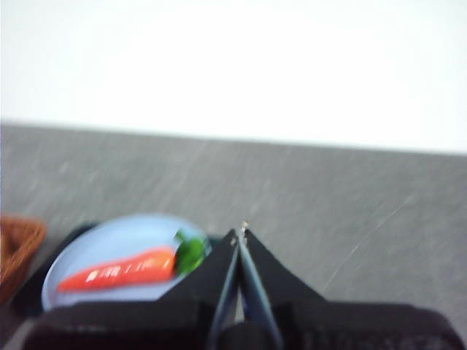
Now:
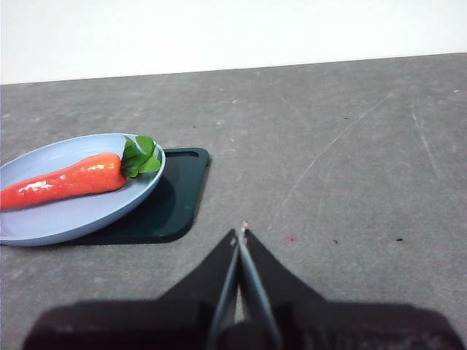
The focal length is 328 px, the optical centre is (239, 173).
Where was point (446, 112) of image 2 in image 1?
[457, 231]
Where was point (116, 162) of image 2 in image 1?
[171, 259]
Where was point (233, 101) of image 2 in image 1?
[266, 183]
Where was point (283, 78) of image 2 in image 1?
[312, 160]
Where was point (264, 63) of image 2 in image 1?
[296, 138]
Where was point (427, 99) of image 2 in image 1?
[442, 211]
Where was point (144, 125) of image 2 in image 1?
[187, 199]
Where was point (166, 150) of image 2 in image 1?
[207, 237]
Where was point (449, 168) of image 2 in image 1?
[453, 300]
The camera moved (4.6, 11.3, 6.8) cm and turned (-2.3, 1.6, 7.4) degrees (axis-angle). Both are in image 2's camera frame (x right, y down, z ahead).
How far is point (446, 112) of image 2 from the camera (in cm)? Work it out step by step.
Match in image 1: (457, 231)
Lens distortion: small
Corrected for the turn = (457, 231) rotated by (2.3, -1.6, -7.4) degrees = (448, 189)
Disparity in y = 189 - 112 = 77 px
Pixels from centre = 189 - 173 = 16 px
Depth = (focal length × move down - pixels from centre × move ahead) / disparity = (328 × 11.3 - 16 × 6.8) / 77 = (3706.4 - 108.8) / 77 = 3597.6 / 77 = 46.7 cm
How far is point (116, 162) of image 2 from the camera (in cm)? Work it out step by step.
Match in image 1: (171, 259)
Lens distortion: small
Corrected for the turn = (171, 259) rotated by (2.3, -1.6, -7.4) degrees = (173, 254)
Disparity in y = 254 - 162 = 92 px
Pixels from centre = 254 - 173 = 81 px
Depth = (focal length × move down - pixels from centre × move ahead) / disparity = (328 × 11.3 - 81 × 6.8) / 92 = (3706.4 - 550.8) / 92 = 3155.6 / 92 = 34.3 cm
